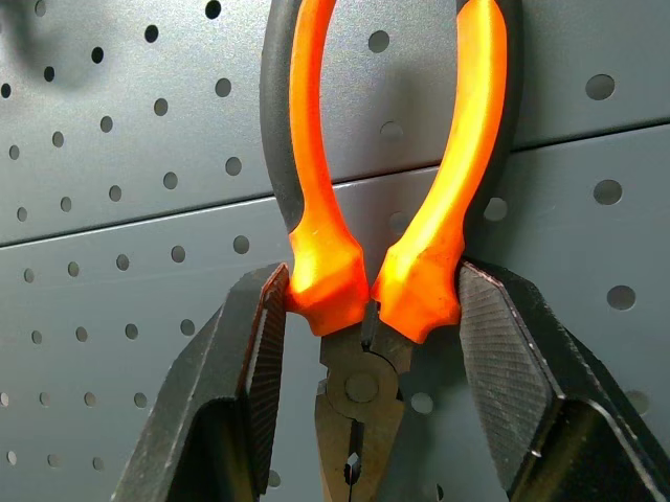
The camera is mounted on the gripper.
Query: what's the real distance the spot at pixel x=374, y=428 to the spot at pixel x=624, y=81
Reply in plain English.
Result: Just about 11.0 cm.
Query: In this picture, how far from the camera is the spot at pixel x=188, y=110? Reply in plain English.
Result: Approximately 15.5 cm.
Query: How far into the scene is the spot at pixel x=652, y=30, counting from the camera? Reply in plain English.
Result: It's 10.4 cm away.
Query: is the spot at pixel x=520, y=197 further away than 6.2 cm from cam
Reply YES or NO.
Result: YES
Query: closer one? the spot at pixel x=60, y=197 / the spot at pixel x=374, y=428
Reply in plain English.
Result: The spot at pixel x=374, y=428 sits closer.
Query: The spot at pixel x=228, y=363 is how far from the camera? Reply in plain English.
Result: Approximately 6.5 cm.
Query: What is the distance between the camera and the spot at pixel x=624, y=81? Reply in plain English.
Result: 10.5 cm or so.
